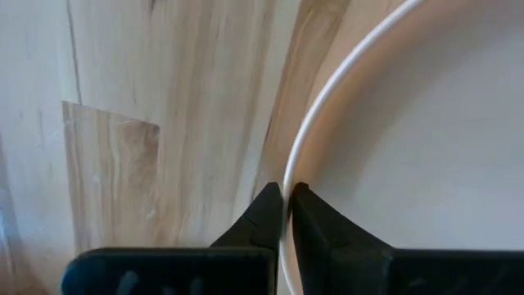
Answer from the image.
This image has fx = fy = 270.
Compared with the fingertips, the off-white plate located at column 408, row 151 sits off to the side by 4.7cm right.
